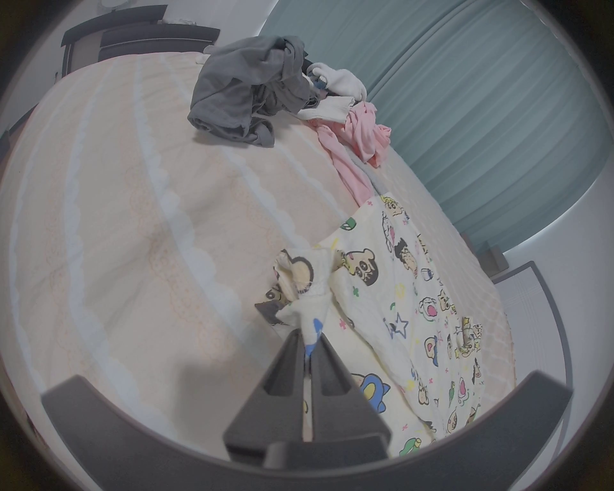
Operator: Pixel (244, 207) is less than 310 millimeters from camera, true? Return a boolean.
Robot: true
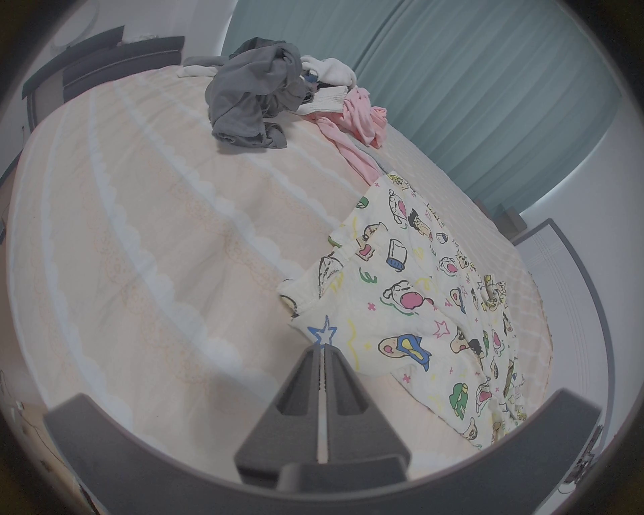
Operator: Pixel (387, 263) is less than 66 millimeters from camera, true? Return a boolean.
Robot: false
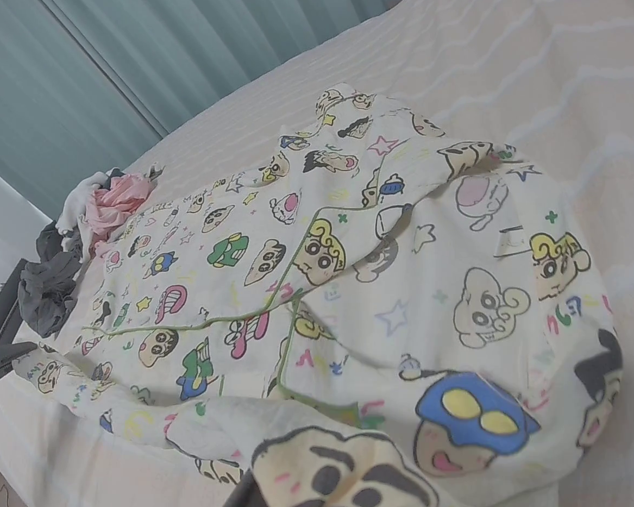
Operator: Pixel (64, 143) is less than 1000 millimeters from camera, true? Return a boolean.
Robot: false
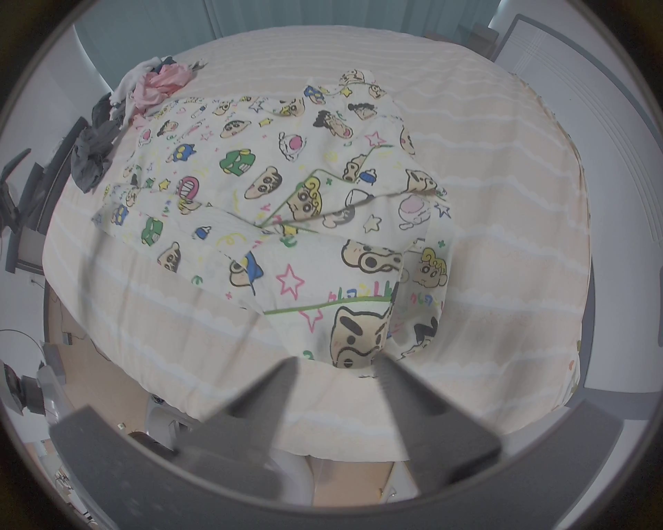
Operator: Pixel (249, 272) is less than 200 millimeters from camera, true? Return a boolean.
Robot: true
